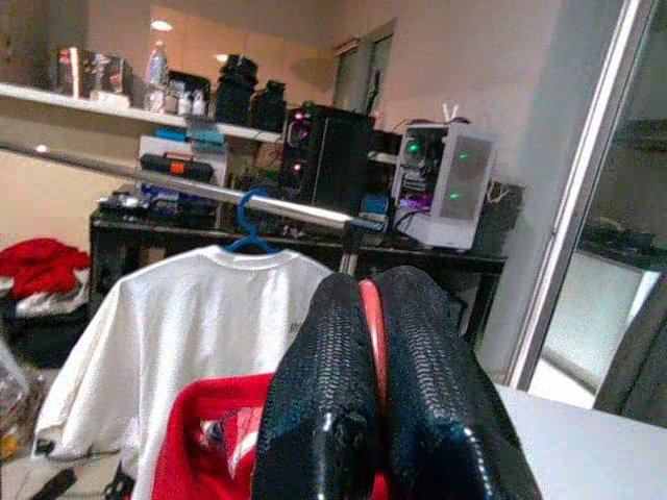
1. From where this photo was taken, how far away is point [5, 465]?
1129 mm
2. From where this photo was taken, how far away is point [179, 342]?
597 mm
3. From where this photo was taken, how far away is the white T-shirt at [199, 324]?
609 mm
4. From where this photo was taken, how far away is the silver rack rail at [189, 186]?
636 mm
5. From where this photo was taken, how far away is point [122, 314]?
557 mm
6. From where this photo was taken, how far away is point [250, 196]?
616 mm
